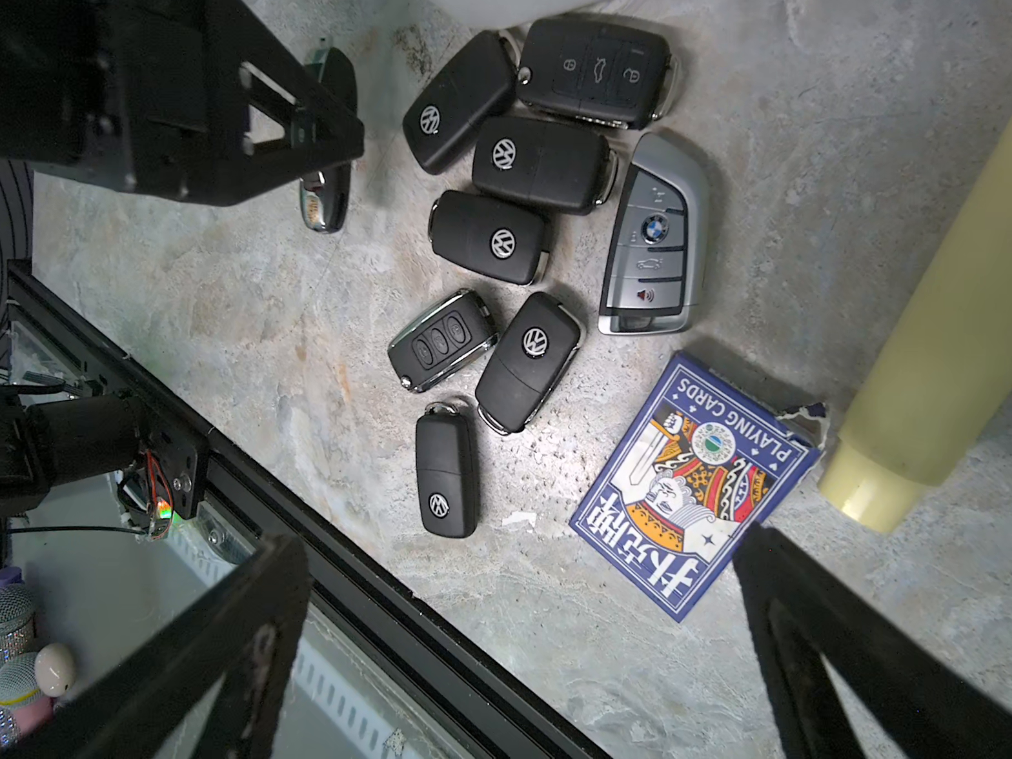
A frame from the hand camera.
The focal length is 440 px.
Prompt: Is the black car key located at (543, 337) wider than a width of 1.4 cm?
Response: yes

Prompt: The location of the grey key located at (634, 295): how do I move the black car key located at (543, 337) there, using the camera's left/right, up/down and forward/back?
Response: 3.8 cm to the right, 1.6 cm up, 1.6 cm back

